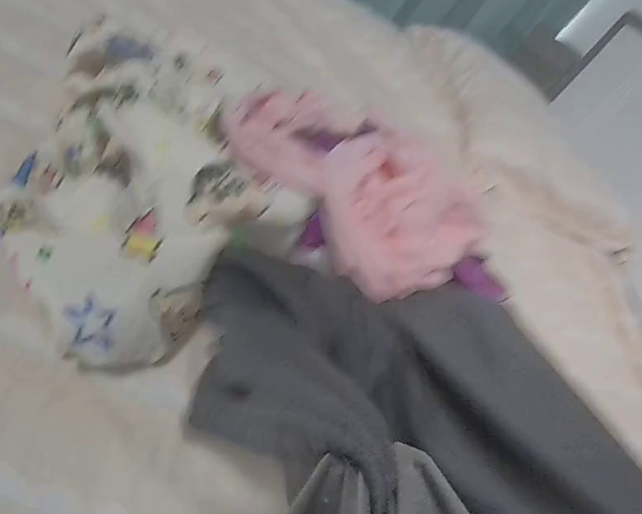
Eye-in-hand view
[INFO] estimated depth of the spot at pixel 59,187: 242 millimeters
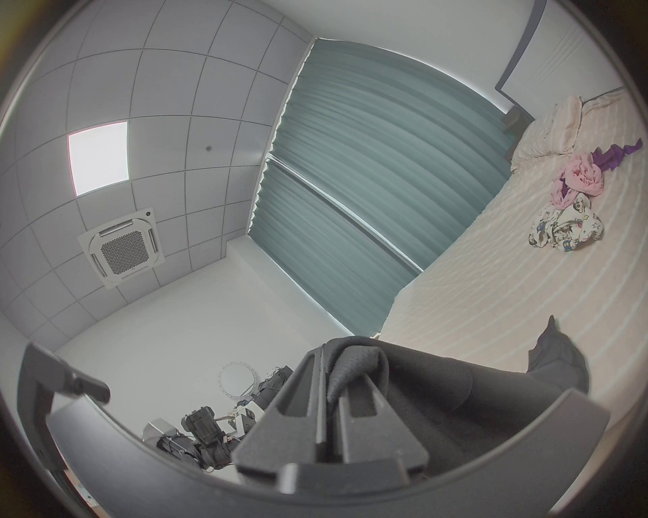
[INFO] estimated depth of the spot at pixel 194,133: 1311 millimeters
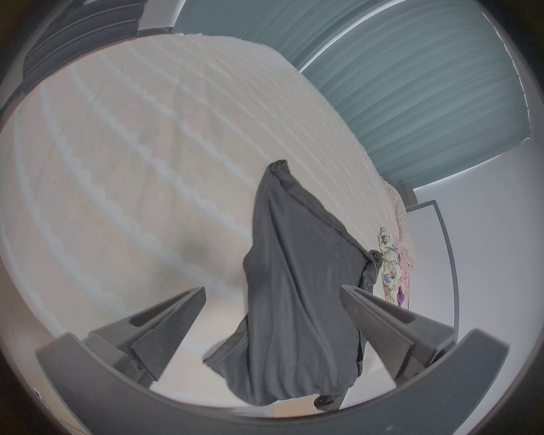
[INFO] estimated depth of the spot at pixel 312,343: 205 millimeters
